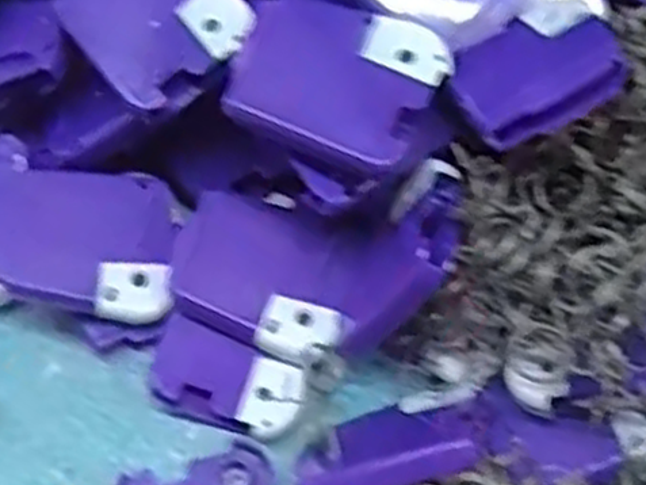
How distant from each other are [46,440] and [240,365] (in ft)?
0.240

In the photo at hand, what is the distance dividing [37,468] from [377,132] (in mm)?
164

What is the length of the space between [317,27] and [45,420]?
165 millimetres

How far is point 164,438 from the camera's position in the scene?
1.135 ft

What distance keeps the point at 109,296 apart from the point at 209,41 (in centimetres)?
9.3

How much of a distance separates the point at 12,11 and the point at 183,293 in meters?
0.119

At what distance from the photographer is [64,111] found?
36.8 cm

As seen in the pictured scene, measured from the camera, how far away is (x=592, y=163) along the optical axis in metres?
0.309

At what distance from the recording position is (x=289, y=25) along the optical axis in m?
0.319

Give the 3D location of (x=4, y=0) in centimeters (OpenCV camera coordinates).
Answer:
(-11.3, -8.5, 36.1)

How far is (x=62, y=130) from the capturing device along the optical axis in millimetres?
368

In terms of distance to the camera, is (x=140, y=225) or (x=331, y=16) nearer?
(x=331, y=16)

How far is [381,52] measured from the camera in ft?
1.033

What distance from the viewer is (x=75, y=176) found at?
0.360 metres

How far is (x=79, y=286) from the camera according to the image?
34.9cm

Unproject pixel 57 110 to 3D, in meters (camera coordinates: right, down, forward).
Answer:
(-0.096, -0.048, 0.368)

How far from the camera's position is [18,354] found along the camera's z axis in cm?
36.6

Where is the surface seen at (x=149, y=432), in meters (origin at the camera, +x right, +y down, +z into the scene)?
(-0.060, 0.066, 0.347)

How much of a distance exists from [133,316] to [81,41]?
0.318 feet

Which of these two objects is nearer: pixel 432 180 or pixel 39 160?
pixel 432 180

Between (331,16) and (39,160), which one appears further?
(39,160)
